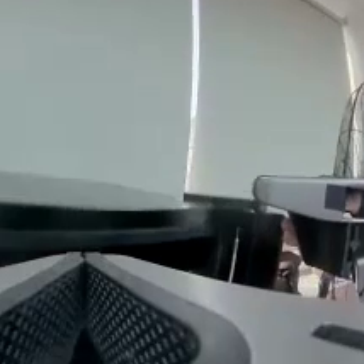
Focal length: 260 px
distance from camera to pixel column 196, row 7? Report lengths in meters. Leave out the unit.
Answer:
1.38
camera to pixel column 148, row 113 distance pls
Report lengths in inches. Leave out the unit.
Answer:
50
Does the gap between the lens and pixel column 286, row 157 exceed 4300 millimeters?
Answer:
no
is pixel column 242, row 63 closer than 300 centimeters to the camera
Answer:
yes
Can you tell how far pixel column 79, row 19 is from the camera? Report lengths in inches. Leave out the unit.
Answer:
40
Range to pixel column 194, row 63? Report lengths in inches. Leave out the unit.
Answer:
55
